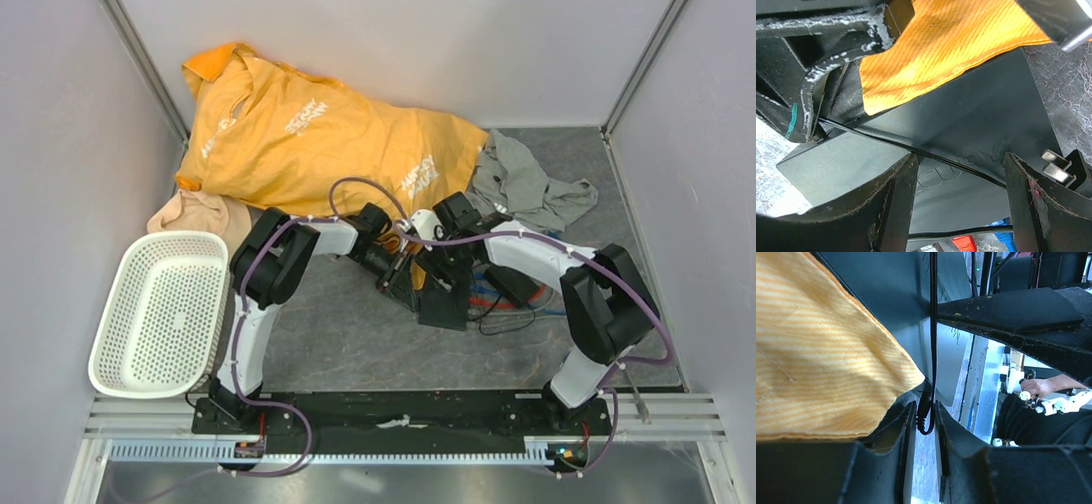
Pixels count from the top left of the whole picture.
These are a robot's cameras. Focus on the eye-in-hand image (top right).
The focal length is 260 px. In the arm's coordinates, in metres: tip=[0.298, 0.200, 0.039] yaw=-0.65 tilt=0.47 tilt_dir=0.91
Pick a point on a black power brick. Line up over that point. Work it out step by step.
Black power brick: at (1085, 176)
Where the gripper would land: (960, 156)
Gap right in the image ≈ 0.061 m
Gap up in the image ≈ 0.004 m
Image right, in the arm's axes = (cos(yaw), sin(yaw)) = (cos(-0.65), sin(-0.65)) = (0.796, -0.605)
Image up, in the arm's axes = (-sin(yaw), cos(yaw)) = (0.605, 0.796)
Move = gap right · image right + gap up · image up = 0.061 · (0.796, -0.605) + 0.004 · (0.605, 0.796) = (0.051, -0.034) m
Target = tip + move = (0.298, 0.200) + (0.051, -0.034) = (0.349, 0.166) m
Distance to move = √(0.051² + (-0.034)²) = 0.061 m
Already lined up (within 0.02 m)? 0.061 ≥ 0.02, so no
